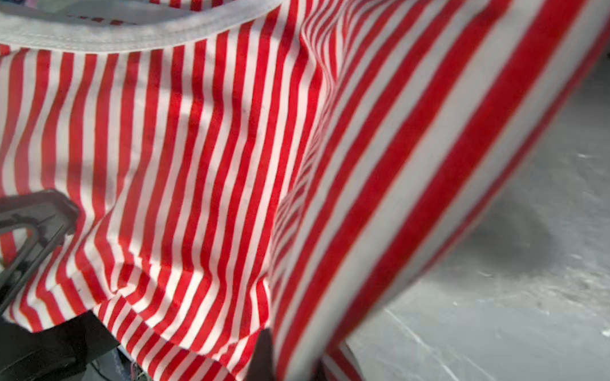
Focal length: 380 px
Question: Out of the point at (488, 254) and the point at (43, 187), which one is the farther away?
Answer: point at (488, 254)

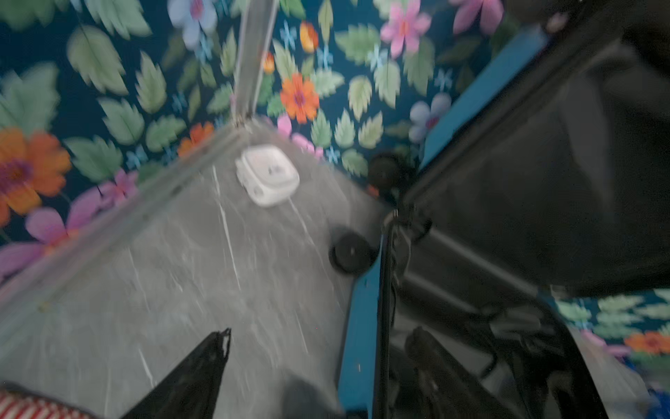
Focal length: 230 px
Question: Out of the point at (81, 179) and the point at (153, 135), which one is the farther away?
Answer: point at (153, 135)

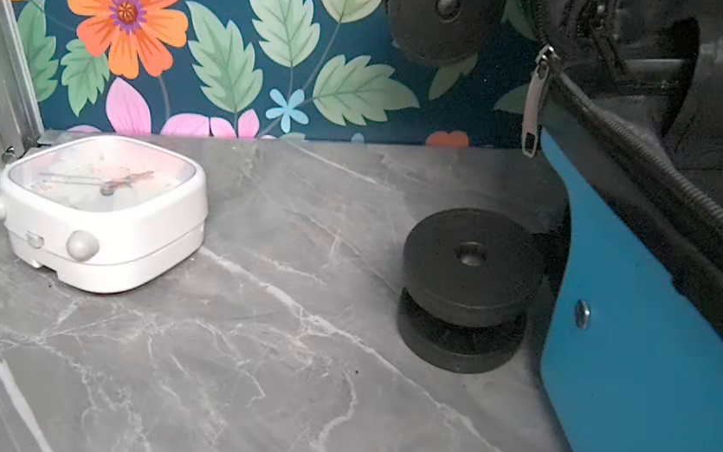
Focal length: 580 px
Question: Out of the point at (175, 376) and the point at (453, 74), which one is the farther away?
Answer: point at (453, 74)

